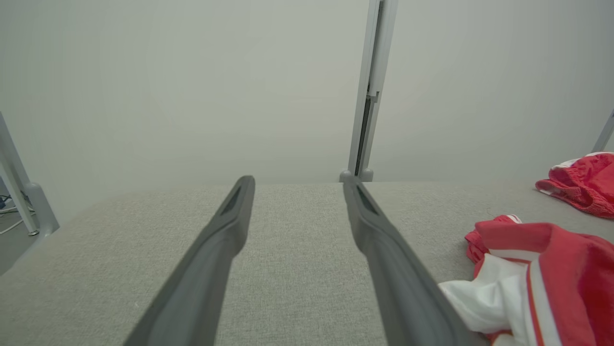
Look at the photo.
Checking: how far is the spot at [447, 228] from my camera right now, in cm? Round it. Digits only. 33
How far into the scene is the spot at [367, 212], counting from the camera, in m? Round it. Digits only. 0.08
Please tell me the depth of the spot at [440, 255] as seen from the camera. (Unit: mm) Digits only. 282
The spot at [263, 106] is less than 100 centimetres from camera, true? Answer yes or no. yes
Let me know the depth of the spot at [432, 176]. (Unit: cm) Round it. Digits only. 87
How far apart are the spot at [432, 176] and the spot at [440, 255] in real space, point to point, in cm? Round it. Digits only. 67
